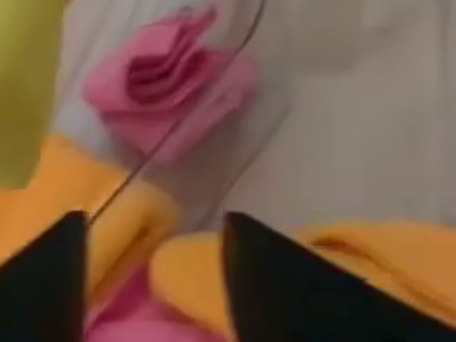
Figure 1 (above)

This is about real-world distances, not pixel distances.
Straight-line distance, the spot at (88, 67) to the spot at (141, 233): 20.6 cm.
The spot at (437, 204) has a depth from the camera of 30.3 cm.
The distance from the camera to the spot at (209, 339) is 23.6 cm.
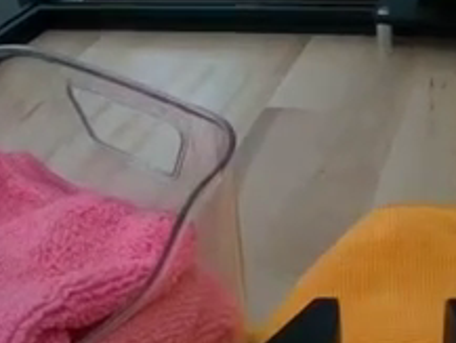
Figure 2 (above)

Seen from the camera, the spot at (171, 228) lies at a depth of 24.4 cm.
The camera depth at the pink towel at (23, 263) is 24.8 cm.
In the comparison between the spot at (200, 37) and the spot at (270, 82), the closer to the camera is the spot at (270, 82).
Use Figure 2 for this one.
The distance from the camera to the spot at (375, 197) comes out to 35.4 cm.
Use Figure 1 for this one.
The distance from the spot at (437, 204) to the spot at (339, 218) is 4.6 cm.
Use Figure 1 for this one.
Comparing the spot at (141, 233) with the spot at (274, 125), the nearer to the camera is the spot at (141, 233).
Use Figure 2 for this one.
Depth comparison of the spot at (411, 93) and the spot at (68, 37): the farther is the spot at (68, 37).
